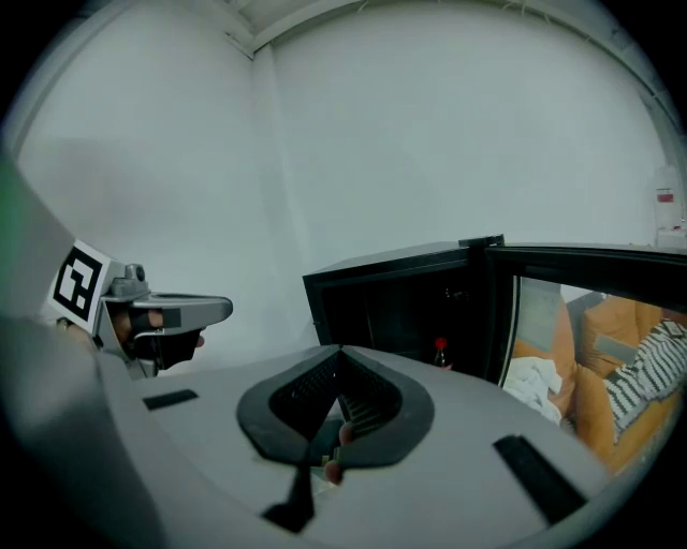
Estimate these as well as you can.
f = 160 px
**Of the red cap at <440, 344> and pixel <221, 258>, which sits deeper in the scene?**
Comparing how far the red cap at <440, 344> and pixel <221, 258> are from the camera, the farther is pixel <221, 258>.

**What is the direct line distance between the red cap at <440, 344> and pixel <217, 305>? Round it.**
The 3D distance between the red cap at <440, 344> and pixel <217, 305> comes to 43 cm.

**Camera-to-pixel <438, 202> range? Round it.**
Pixel <438, 202> is at a depth of 52 cm.

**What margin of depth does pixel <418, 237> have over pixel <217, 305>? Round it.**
The distance from the camera to pixel <418, 237> exceeds that to pixel <217, 305> by 44 cm.

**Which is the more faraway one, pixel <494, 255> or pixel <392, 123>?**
Between pixel <494, 255> and pixel <392, 123>, the object deeper in the scene is pixel <392, 123>.

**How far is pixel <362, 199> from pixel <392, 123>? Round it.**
A string stretched from pixel <362, 199> to pixel <392, 123> would measure 35 cm.

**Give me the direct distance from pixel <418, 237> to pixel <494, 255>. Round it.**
In the real scene, pixel <418, 237> and pixel <494, 255> are separated by 40 cm, point to point.

